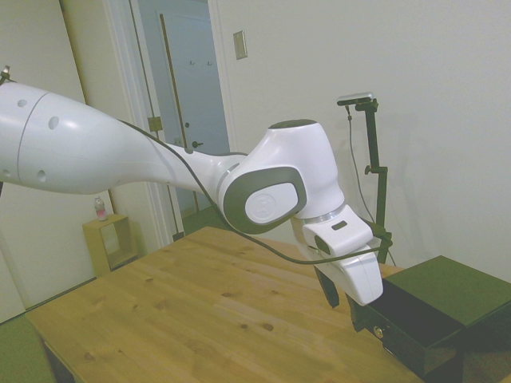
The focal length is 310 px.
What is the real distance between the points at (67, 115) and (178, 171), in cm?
17.6
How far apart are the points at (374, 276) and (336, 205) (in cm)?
10.4
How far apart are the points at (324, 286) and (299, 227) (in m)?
0.169
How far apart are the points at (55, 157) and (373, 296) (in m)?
0.408
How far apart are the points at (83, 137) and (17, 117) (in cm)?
5.9
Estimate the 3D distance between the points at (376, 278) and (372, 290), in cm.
1.6
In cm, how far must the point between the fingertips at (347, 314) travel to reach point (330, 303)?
3.9
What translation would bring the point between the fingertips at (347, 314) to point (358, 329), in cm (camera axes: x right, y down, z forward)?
0.2, 0.5, -4.9
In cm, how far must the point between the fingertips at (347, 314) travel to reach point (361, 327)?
5.0
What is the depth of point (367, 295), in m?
0.410
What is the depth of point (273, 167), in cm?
39.9
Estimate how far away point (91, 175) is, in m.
0.341
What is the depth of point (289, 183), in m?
0.394
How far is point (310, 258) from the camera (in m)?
0.545
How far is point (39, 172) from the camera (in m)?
0.320
